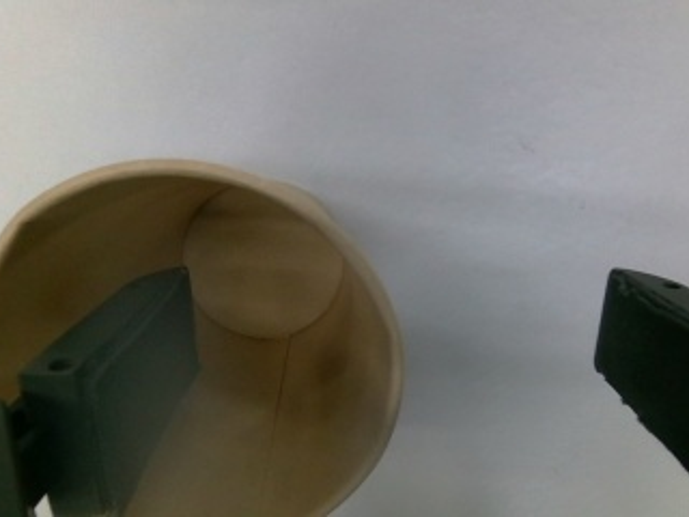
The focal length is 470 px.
the paper cup at pixel (252, 324) distance from pixel (625, 382)	5 inches
pixel (100, 362) ↔ pixel (190, 128) distance	4 inches
farther from camera (pixel (252, 496) vs the paper cup at pixel (252, 324))	The paper cup at pixel (252, 324)
